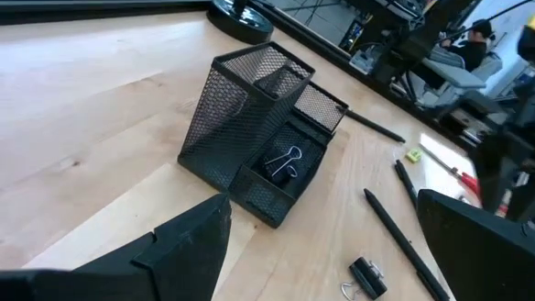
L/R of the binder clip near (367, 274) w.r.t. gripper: right
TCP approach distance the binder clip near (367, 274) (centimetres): 9.9
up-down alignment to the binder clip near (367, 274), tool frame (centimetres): down by 12.7
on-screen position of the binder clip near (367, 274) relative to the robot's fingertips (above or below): below
